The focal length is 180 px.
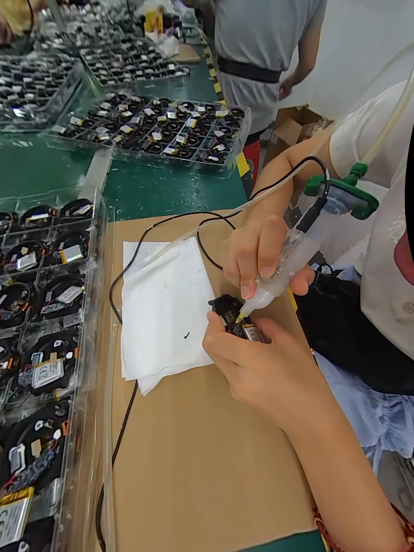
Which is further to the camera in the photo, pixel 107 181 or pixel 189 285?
pixel 107 181

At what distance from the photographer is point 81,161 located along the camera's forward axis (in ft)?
1.419

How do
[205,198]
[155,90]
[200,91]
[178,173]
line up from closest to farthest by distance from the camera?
[205,198] → [178,173] → [155,90] → [200,91]

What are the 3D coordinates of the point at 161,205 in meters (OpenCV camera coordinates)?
(-0.084, -0.130, 0.329)

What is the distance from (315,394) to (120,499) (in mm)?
185

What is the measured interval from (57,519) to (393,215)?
1.346 feet

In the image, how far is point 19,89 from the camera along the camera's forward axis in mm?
513

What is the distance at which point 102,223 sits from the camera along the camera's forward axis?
0.286 meters

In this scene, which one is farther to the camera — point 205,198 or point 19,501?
point 205,198

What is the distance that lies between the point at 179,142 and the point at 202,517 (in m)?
0.564

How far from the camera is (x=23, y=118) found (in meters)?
0.451

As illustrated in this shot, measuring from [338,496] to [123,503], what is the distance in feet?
0.548

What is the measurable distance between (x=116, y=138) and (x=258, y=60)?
0.777 metres

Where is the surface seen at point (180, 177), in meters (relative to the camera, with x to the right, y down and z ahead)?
(-0.055, -0.204, 0.367)

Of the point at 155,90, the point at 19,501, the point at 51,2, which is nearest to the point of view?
the point at 19,501

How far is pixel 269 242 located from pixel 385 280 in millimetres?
205

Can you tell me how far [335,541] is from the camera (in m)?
0.119

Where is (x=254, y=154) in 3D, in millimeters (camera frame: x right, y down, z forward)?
(299, -767, 1118)

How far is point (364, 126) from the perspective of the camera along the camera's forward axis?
199mm

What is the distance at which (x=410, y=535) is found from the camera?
0.108 meters

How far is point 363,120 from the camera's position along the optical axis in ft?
0.657

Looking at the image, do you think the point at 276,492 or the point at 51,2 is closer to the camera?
the point at 276,492

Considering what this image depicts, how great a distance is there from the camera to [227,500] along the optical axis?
15.1 cm
